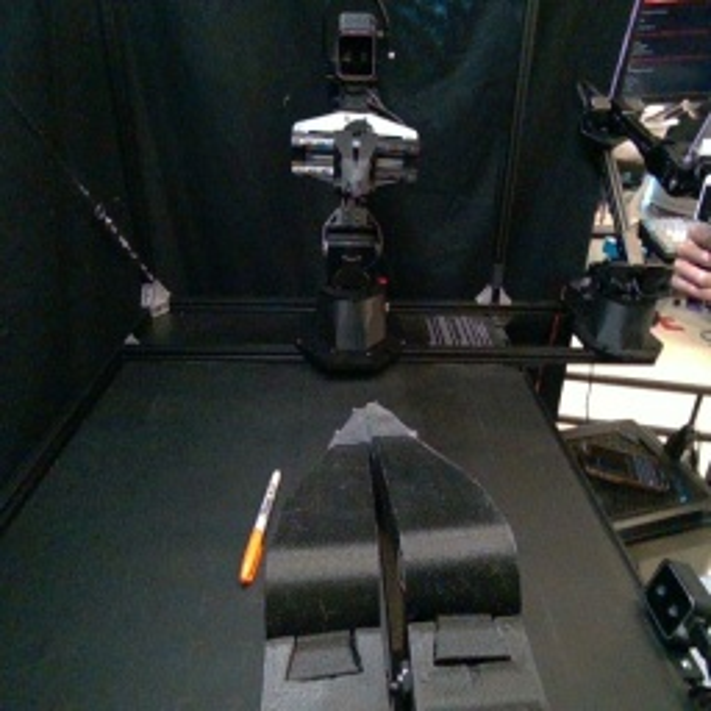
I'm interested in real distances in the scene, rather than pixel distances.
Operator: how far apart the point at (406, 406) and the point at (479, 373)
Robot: 15.8 cm
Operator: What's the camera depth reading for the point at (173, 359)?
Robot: 76.9 cm
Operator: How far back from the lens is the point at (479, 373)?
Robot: 76.2 cm
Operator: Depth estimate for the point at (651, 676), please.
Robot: 40.3 cm
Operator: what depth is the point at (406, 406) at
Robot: 69.1 cm
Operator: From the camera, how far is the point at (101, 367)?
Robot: 71.4 cm
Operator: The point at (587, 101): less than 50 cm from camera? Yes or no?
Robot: no
